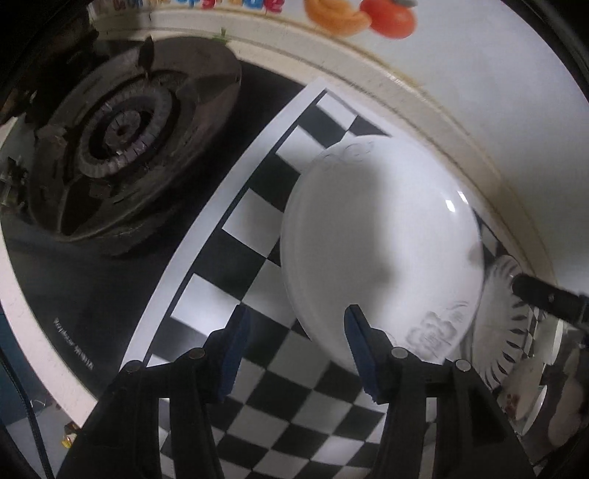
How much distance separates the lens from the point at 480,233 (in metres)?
0.26

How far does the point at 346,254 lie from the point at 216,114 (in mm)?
180

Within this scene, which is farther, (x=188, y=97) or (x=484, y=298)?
(x=484, y=298)

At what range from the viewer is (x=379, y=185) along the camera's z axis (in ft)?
0.67

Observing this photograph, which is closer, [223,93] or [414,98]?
[223,93]

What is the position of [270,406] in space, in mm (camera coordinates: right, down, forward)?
(-24, 145, 170)

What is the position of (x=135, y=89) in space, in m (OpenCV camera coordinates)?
(-0.195, -0.195, 0.168)

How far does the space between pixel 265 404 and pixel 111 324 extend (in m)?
0.17

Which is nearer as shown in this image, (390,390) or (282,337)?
(390,390)

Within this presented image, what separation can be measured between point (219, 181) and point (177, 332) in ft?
0.45

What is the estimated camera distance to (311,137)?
0.709 feet

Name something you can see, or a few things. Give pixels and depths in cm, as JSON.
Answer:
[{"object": "black-and-white checkered mat", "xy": [236, 265], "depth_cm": 18.2}, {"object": "gas burner", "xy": [125, 147], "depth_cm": 16.3}, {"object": "plain white plate", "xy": [379, 243], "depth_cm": 20.4}]

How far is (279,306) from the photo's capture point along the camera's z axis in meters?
0.19

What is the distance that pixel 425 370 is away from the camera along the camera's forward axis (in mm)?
67

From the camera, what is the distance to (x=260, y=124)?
20.9 centimetres

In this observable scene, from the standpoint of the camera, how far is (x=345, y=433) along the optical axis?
0.586ft

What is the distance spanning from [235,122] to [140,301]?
0.20 m

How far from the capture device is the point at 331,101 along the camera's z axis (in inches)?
9.13
